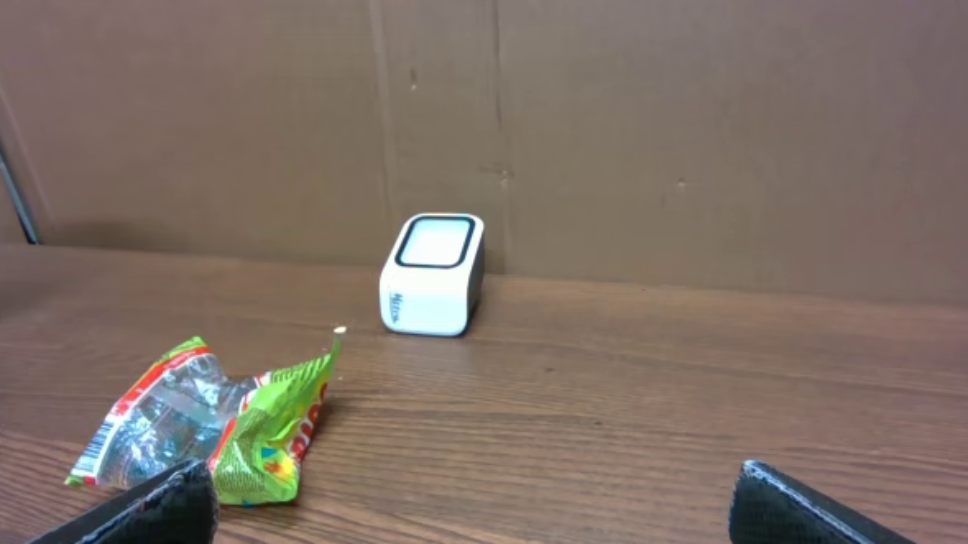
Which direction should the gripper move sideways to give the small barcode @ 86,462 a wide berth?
right
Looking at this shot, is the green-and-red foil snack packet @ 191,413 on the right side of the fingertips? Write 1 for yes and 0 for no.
0
